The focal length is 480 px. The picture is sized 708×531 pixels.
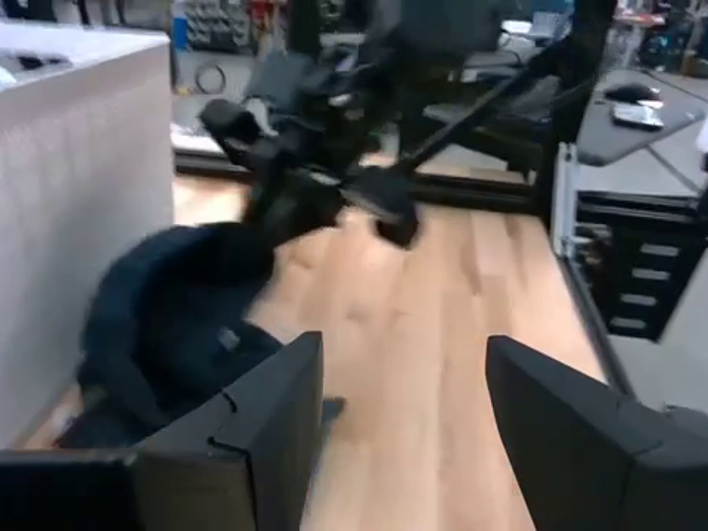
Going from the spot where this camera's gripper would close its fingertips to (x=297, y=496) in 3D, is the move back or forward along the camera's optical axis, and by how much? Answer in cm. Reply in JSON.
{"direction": "back", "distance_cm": 2.6}

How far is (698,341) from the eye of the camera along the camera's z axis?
1.713 meters

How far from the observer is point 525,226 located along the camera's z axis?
0.639 m

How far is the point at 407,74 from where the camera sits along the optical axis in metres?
0.311

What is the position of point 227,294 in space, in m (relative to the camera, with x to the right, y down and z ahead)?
(-0.100, 0.023, 0.380)

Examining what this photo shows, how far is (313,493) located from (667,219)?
605mm

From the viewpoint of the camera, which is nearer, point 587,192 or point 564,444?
point 564,444

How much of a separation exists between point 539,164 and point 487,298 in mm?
251

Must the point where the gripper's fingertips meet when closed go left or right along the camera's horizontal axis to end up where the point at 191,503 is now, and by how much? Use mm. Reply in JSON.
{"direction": "left", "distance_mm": 27}

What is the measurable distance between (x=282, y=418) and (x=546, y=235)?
61.2cm

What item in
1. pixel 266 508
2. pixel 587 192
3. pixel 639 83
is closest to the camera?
pixel 266 508

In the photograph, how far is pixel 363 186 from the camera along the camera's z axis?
12.15 inches

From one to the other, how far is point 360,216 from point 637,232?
15.10 inches

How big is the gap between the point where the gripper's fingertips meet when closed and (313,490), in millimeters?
229

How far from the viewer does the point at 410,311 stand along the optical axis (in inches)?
18.24

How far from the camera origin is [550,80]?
59.4cm

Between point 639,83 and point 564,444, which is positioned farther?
point 639,83

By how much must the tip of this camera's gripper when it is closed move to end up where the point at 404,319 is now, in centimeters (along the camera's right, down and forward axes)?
(3.6, 3.1, 34.4)

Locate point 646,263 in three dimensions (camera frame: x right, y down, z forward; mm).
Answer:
(415, -3, 665)

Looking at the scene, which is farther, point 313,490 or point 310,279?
point 310,279

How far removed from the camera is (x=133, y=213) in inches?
16.34

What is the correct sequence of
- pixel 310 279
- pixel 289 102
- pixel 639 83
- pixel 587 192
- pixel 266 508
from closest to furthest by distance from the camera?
pixel 266 508 → pixel 289 102 → pixel 310 279 → pixel 587 192 → pixel 639 83

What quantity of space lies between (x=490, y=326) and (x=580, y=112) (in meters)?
0.320

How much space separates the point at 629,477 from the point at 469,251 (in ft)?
1.721

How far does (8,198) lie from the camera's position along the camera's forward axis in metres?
0.271

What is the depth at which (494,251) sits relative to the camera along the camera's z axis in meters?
0.574

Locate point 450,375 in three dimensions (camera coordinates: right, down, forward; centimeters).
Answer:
(8.0, 9.1, 39.3)
